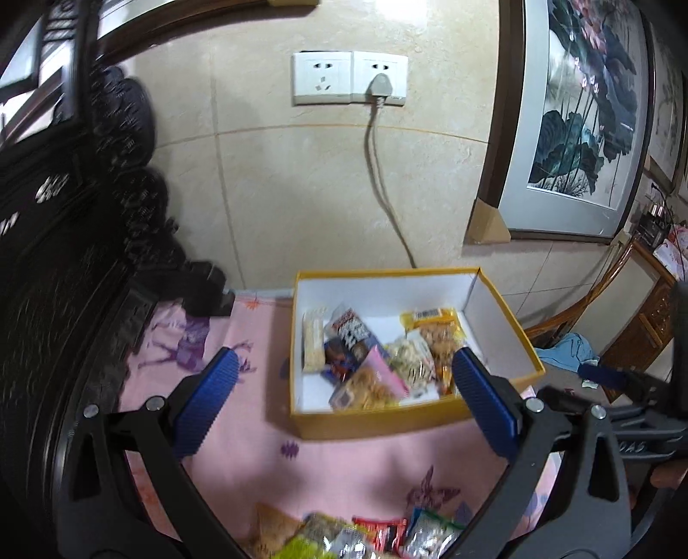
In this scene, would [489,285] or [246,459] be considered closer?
[246,459]

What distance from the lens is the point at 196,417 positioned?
0.230ft

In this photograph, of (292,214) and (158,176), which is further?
(292,214)

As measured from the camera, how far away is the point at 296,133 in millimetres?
370

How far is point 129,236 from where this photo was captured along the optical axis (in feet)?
1.14

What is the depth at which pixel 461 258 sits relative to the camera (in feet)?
1.85

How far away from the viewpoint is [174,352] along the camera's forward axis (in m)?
0.40

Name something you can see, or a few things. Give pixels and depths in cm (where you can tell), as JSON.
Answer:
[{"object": "cord", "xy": [393, 216]}, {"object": "yellow box", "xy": [379, 419], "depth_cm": 26.0}, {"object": "cookie bag", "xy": [366, 389], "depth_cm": 32.5}, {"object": "socket", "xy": [348, 78], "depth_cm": 31.7}]

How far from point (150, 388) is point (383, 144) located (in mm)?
574

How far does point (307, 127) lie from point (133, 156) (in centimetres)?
27.7

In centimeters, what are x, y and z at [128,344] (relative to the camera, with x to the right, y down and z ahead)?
(-36.3, 11.9, 32.4)

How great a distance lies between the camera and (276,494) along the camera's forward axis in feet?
0.80

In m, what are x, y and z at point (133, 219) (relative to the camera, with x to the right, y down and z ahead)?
(-0.349, -0.091, 0.331)

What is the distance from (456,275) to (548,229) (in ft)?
1.06

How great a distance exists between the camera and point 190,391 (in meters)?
0.07

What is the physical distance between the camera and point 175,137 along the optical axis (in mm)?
337

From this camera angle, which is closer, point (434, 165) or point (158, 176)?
point (158, 176)

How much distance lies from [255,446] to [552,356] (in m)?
0.92
